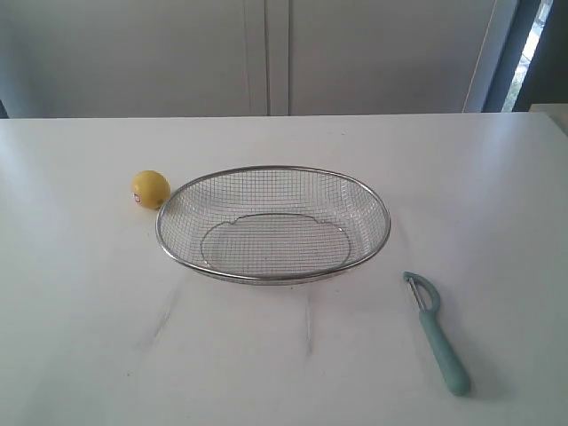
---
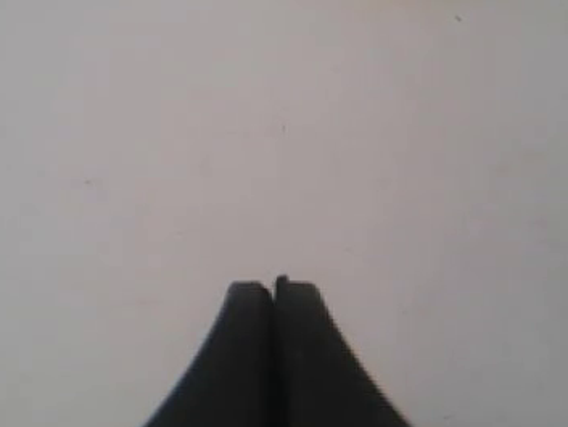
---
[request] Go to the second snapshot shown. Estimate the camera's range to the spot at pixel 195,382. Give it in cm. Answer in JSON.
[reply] {"estimate_cm": 8.8}
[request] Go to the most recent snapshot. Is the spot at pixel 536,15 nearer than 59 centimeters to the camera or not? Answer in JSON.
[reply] {"estimate": true}
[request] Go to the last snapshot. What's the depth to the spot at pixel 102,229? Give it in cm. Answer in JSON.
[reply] {"estimate_cm": 30.1}
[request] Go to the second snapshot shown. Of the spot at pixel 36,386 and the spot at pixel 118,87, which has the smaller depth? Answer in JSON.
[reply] {"estimate": "spot at pixel 36,386"}
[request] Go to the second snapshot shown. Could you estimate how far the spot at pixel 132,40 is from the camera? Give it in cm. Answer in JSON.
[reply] {"estimate_cm": 38.9}
